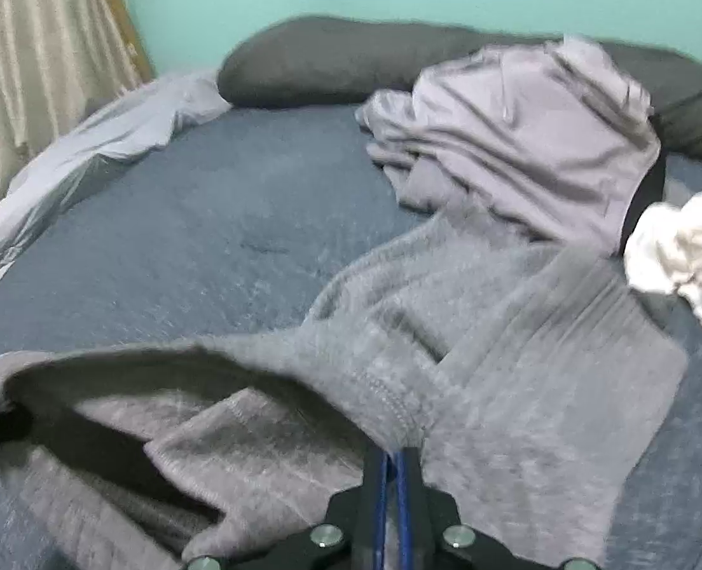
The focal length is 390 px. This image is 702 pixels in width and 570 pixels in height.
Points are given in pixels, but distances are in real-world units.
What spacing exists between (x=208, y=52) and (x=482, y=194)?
1508 mm

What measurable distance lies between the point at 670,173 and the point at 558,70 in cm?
31.5

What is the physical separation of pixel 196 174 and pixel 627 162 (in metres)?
0.770

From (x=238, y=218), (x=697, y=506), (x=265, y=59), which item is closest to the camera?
(x=697, y=506)

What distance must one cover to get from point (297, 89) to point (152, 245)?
0.605 meters

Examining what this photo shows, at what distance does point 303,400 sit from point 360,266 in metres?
0.258

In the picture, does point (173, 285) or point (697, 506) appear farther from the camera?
point (173, 285)

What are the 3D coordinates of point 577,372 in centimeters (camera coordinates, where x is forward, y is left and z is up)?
(24.4, -16.4, -5.8)

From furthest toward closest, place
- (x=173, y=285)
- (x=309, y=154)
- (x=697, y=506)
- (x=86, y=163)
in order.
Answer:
(x=86, y=163) → (x=309, y=154) → (x=173, y=285) → (x=697, y=506)

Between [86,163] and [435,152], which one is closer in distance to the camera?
[435,152]

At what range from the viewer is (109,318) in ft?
1.476

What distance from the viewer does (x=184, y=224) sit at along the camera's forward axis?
0.597 metres

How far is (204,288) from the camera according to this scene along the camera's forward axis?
44.7 centimetres

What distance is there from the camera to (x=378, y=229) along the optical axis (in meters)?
0.473

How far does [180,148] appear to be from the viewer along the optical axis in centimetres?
96.0

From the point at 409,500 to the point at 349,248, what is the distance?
1.246 feet

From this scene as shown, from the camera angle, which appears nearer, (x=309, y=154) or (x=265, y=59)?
(x=309, y=154)

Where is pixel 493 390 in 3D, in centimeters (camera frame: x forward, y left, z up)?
(23.3, -9.1, -6.6)

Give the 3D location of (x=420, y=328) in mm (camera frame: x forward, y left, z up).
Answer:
(291, -52, -33)

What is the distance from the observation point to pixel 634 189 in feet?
1.271

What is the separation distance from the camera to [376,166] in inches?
24.11

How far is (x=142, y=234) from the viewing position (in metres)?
0.609

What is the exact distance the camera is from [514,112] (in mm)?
434
